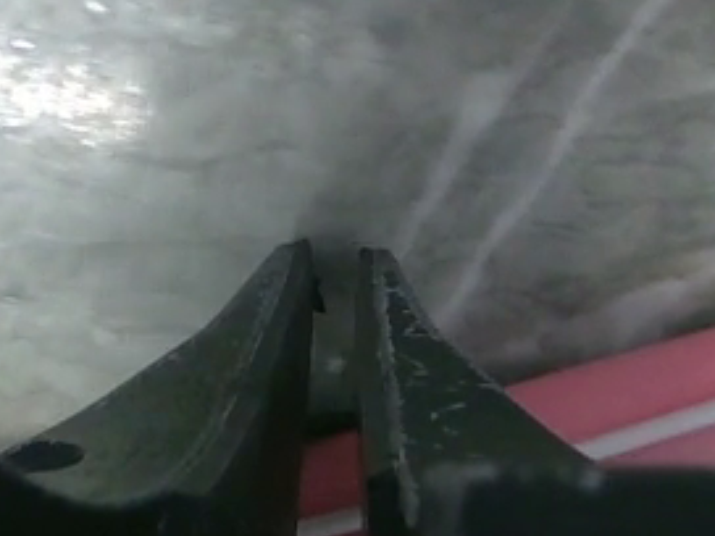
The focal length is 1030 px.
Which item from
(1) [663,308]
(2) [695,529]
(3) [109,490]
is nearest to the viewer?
(2) [695,529]

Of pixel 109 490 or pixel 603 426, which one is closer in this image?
pixel 109 490

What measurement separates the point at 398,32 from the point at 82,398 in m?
0.074

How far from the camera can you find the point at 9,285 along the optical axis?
0.502 ft

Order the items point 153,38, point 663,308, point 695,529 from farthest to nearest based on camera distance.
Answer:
point 663,308
point 153,38
point 695,529

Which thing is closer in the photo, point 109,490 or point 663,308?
point 109,490

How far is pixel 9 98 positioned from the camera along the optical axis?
141mm

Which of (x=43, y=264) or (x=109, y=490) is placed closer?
(x=109, y=490)

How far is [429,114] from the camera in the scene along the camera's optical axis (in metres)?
0.145

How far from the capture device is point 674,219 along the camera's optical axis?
154 millimetres

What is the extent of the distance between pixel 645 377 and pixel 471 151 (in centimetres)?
4.3

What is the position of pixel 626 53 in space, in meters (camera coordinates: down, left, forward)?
(-0.030, -0.038, 0.143)

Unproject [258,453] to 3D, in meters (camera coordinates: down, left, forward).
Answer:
(0.015, 0.008, 0.088)

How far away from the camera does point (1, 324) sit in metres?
0.156

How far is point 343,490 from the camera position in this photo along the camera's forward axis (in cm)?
16.3

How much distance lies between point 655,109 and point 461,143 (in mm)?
29

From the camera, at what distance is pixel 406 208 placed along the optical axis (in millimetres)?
151

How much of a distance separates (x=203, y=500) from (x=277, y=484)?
0.133 feet

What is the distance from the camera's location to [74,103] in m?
0.142

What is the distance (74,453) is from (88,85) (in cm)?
7.6

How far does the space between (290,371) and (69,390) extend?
0.058m

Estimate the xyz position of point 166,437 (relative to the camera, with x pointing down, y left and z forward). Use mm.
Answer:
(13, 15, 83)

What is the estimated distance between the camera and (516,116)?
0.146 m
